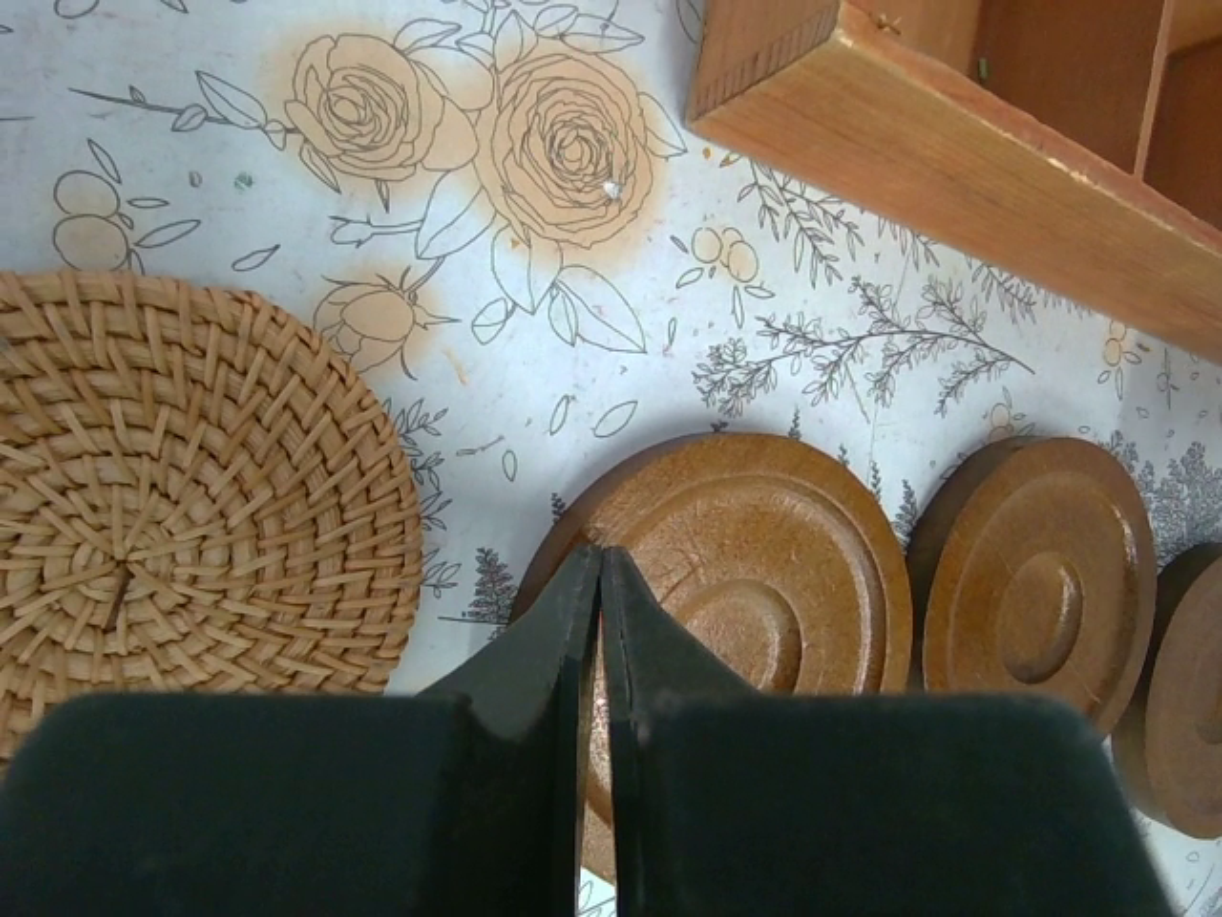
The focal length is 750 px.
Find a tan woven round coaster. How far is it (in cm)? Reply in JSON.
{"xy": [210, 514], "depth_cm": 12.5}
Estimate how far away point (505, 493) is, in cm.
15.4
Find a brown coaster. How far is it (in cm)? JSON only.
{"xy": [1169, 734], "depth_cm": 25.7}
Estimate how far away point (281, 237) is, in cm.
13.2
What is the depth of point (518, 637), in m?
0.096
